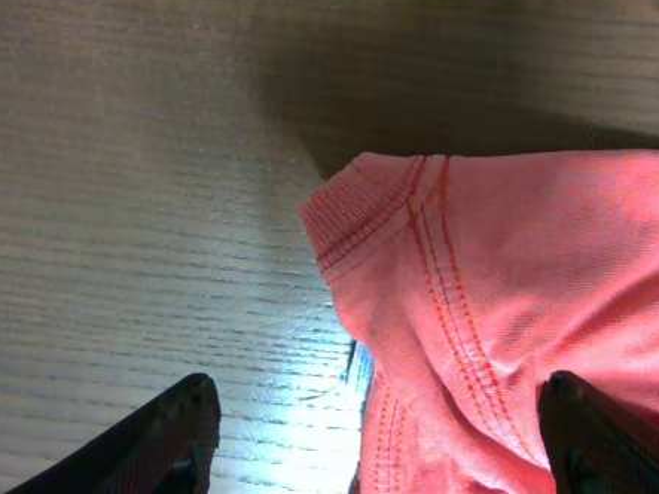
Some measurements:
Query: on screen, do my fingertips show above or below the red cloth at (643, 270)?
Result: below
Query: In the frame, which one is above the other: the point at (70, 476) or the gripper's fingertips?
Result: the gripper's fingertips
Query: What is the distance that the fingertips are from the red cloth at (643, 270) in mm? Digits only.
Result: 97
